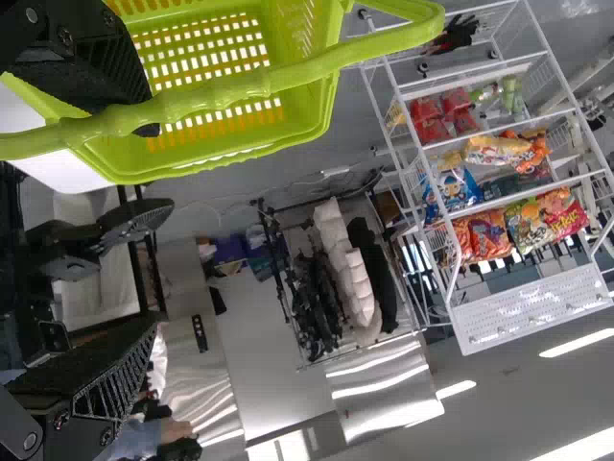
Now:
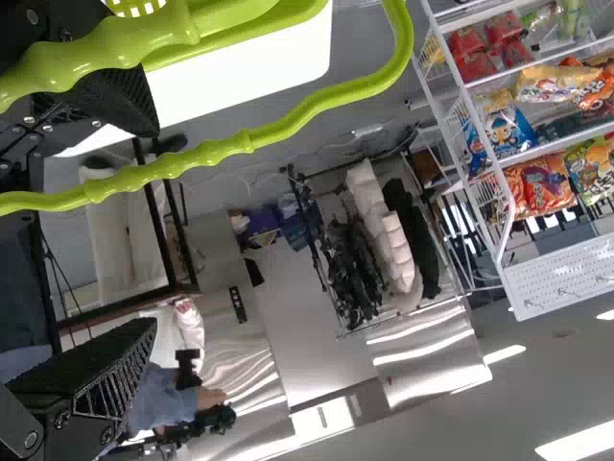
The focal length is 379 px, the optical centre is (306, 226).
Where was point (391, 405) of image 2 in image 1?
[348, 439]
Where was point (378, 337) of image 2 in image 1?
[337, 370]
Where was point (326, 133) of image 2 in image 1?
[297, 172]
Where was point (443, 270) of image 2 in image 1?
[401, 305]
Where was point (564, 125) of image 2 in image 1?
[505, 183]
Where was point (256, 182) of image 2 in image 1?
[226, 214]
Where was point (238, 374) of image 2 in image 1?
[196, 405]
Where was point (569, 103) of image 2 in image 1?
[508, 166]
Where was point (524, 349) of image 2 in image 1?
[474, 384]
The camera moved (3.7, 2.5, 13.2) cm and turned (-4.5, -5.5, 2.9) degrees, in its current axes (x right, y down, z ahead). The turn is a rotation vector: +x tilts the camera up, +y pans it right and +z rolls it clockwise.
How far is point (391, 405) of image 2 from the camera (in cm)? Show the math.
In image 1: (348, 439)
Lens distortion: small
Without the rotation = (348, 439) rotated by (4.5, 5.5, -2.9) degrees = (393, 401)
Disparity in y = 401 - 405 = -4 px, too small to triangulate
Depth ~ 352.3 cm
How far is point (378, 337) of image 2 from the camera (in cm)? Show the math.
In image 1: (337, 370)
Lens distortion: small
Without the rotation = (337, 370) rotated by (4.5, 5.5, -2.9) degrees = (379, 336)
Disparity in x = 379 - 378 = 1 px, too small to triangulate
Depth ~ 354.4 cm
